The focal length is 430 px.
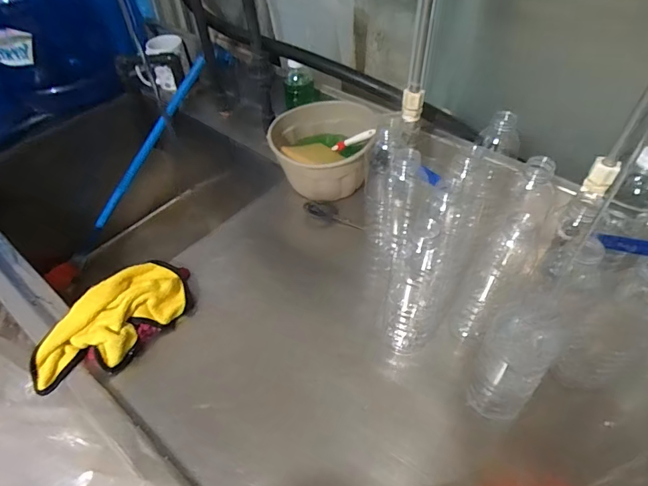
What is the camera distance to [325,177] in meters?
0.682

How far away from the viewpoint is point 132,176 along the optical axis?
1035 millimetres

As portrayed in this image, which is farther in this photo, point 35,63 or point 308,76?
point 35,63

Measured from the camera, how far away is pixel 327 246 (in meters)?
0.693

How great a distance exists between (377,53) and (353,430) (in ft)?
2.205

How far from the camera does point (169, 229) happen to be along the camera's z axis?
4.133 feet

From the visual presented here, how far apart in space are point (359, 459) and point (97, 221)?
859mm

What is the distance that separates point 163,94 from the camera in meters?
1.022

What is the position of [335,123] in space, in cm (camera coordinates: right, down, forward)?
(2.0, -21.2, 76.0)

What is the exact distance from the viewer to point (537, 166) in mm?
474

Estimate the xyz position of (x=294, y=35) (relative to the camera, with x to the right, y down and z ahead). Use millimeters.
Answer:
(-55, -391, 809)

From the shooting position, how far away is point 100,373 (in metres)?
0.541

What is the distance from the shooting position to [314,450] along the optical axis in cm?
48.1

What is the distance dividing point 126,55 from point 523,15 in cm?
78.5

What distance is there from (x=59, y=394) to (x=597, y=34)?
3.180 ft

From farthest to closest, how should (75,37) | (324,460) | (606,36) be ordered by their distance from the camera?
(75,37) → (606,36) → (324,460)

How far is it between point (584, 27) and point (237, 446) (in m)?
0.828

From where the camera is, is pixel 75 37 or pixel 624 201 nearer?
pixel 624 201

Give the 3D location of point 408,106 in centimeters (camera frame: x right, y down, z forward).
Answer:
(11.5, -18.6, 58.5)

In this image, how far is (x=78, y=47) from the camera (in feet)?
3.029

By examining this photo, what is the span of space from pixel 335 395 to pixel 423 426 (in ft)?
0.360

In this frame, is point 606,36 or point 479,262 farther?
point 606,36

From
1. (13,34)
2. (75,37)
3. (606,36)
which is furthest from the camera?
(75,37)
